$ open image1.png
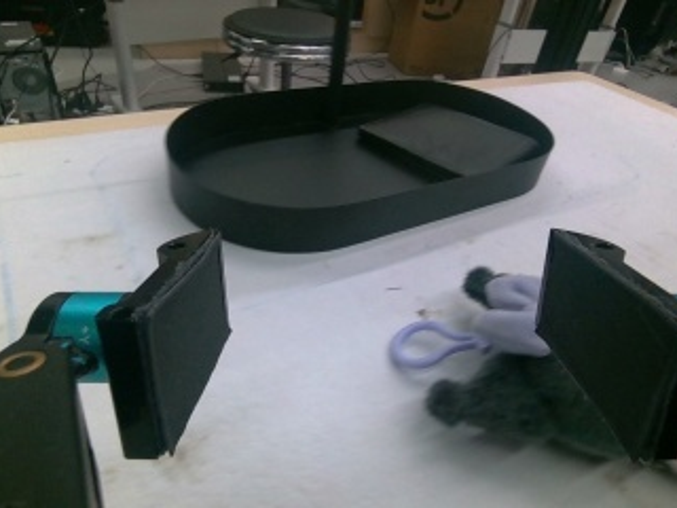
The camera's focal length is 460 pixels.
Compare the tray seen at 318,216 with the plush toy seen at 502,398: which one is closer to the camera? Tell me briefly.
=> Looks like the plush toy.
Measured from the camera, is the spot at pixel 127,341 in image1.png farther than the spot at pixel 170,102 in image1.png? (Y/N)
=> N
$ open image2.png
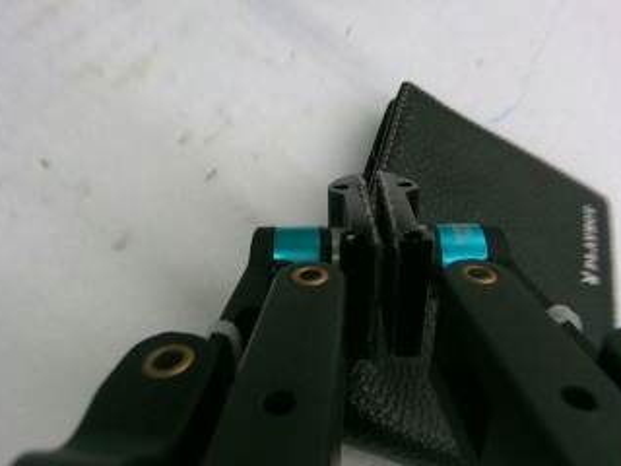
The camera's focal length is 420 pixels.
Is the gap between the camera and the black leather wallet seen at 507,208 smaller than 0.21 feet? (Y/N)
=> N
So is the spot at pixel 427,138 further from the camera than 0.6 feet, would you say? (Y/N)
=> N
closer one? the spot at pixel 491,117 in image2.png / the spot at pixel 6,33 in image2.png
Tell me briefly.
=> That's the spot at pixel 6,33 in image2.png.
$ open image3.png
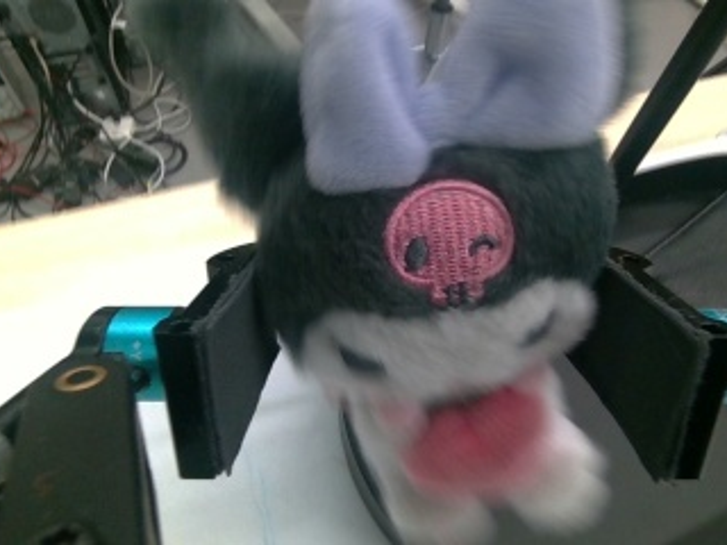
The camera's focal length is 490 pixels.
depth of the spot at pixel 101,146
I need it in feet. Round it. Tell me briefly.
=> Looks like 4 feet.
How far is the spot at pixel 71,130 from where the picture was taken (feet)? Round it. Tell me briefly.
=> I'd say 4 feet.
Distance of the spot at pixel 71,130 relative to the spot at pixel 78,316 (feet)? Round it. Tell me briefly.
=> Estimated: 4 feet.
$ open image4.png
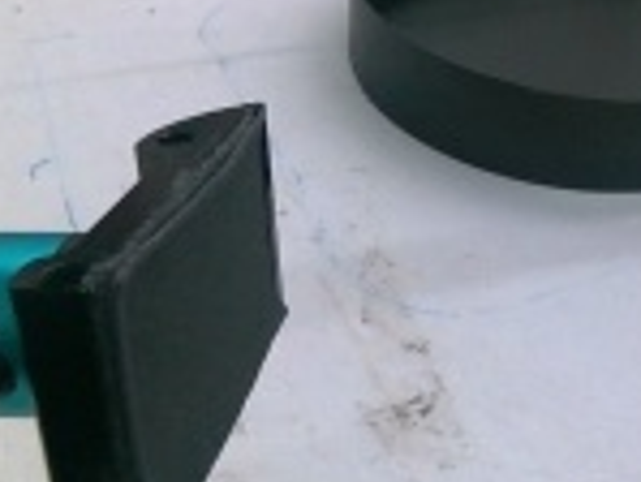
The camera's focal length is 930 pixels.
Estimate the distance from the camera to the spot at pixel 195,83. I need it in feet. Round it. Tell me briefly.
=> About 1 foot from the camera.
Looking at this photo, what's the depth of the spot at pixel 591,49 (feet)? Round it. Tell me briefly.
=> It's about 1 foot away.
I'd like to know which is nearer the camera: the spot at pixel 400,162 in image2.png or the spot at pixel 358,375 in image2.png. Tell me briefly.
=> That would be the spot at pixel 358,375 in image2.png.
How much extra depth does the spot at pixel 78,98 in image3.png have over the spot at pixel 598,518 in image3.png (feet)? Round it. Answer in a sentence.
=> The spot at pixel 78,98 in image3.png is 3 feet farther back.
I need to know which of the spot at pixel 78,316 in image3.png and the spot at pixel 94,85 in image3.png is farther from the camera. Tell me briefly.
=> Looks like the spot at pixel 94,85 in image3.png.
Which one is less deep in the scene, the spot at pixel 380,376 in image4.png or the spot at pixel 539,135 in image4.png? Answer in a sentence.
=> The spot at pixel 380,376 in image4.png is closer to the camera.
